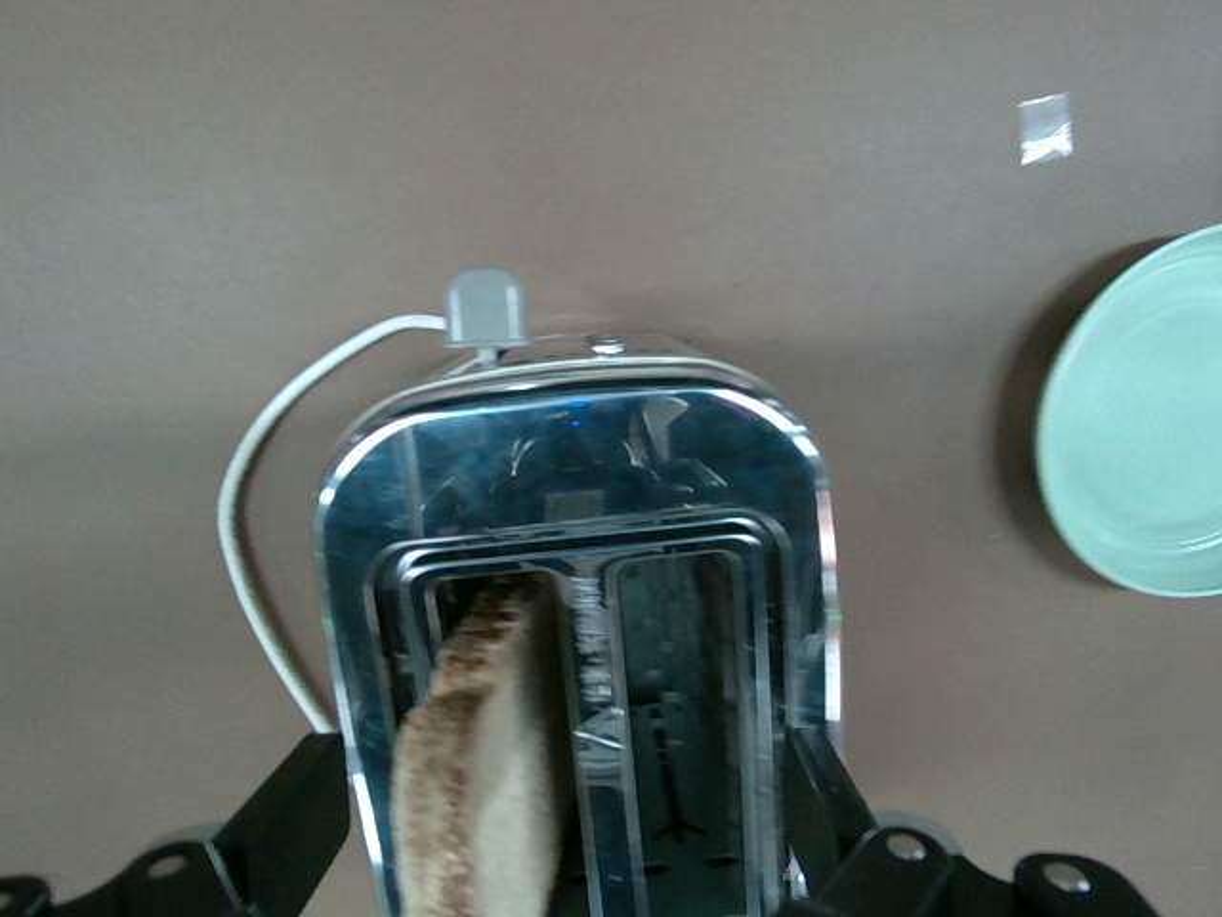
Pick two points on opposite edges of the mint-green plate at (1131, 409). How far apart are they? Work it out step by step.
Actual size ≈ 17.1 cm
Opposite edges: (1129, 270), (1129, 587)
Size in the image = 587 - 270 = 317 px
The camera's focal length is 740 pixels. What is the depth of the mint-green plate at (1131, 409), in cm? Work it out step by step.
Distance from the camera = focal length · actual size / size in the image = 740 · 17.1 / 317 = 39.9 cm
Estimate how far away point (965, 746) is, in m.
0.444
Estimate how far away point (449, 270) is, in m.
0.364
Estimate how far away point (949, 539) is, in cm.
41.3
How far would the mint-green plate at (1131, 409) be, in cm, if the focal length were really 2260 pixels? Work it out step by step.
Distance from the camera = focal length · actual size / size in the image = 2260 · 17.1 / 317 = 121.9 cm
